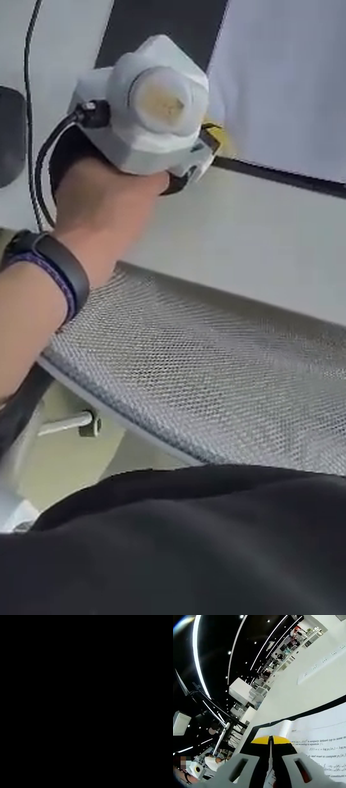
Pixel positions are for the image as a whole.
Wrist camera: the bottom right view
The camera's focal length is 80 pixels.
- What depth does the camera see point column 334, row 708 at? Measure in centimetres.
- Somewhere near 5.4 centimetres.
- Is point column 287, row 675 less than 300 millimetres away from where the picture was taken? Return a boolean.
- False
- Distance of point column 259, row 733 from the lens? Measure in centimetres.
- It's about 24.1 centimetres away.
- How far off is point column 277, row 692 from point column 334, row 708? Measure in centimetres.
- About 34.7 centimetres.
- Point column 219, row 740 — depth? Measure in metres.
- That's 0.394 metres.
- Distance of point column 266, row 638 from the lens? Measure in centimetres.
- 351.8 centimetres.
